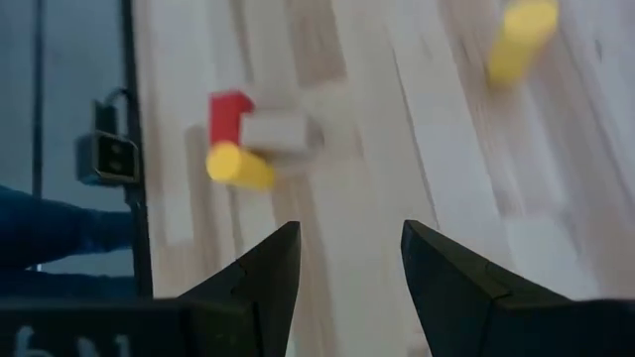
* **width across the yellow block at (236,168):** 0.03 m
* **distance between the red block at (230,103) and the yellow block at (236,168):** 0.08 m
